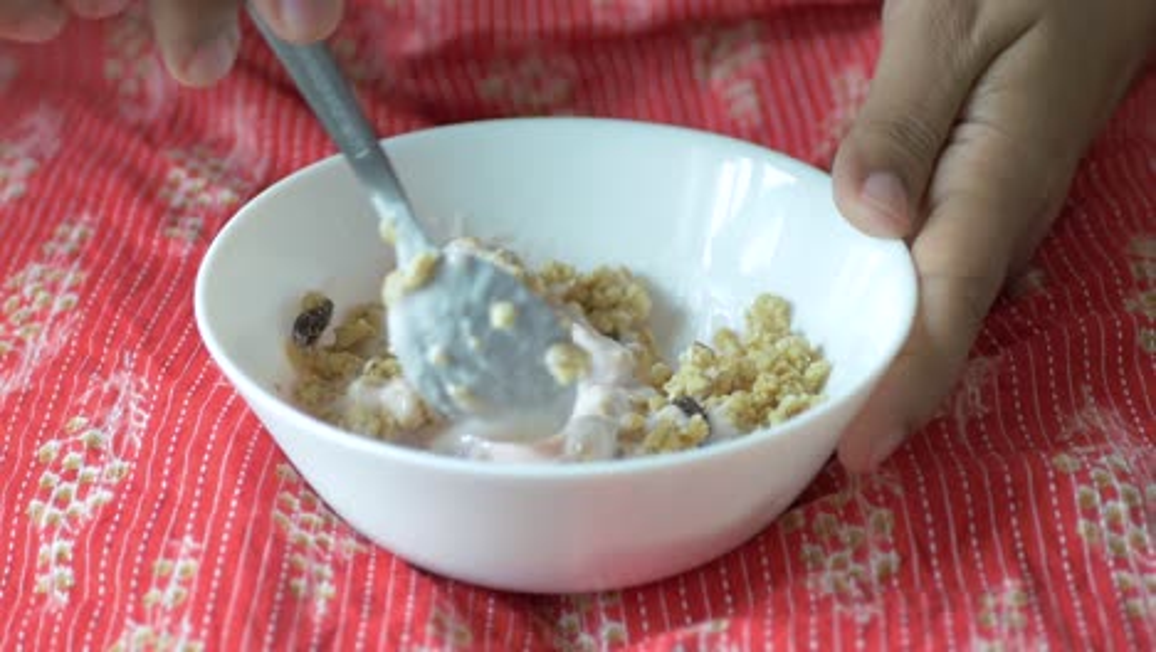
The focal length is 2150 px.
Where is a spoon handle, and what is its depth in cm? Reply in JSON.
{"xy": [349, 134], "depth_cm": 46.7}
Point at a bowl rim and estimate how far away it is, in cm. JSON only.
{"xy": [529, 468], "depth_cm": 41.1}
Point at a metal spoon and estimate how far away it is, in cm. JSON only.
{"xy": [453, 292], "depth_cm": 44.2}
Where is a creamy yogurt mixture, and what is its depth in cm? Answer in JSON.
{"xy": [603, 379], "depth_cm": 48.5}
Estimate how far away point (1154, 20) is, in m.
0.582
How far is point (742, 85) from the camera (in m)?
0.623
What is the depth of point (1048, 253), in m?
0.558
